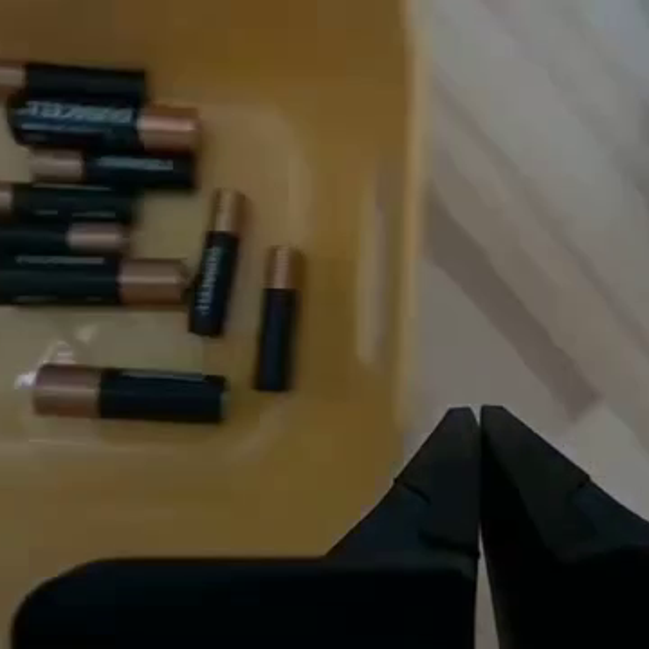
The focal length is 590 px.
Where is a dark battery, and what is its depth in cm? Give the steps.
Position in the image: (85, 125)
Edge pixels: (10, 120), (199, 131)
Size in pixels = √((199 - 10)² + (131 - 120)²) = 189 px
Actual size ≈ 5.1 cm
Distance from the camera = focal length × actual size / size in pixels = 590 × 5.1 / 189 = 15.9 cm
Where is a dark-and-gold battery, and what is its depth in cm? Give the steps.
Position in the image: (76, 390)
Edge pixels: (33, 389), (225, 399)
Size in pixels = √((225 - 33)² + (399 - 389)²) = 192 px
Actual size ≈ 5.1 cm
Distance from the camera = focal length × actual size / size in pixels = 590 × 5.1 / 192 = 15.7 cm
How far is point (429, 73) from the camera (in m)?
0.202
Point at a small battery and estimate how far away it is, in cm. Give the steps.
Position in the image: (134, 172)
Edge pixels: (31, 168), (195, 173)
Size in pixels = √((195 - 31)² + (173 - 168)²) = 164 px
Actual size ≈ 4.5 cm
Distance from the camera = focal length × actual size / size in pixels = 590 × 4.5 / 164 = 16.2 cm
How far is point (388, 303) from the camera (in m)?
0.185
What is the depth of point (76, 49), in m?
0.171
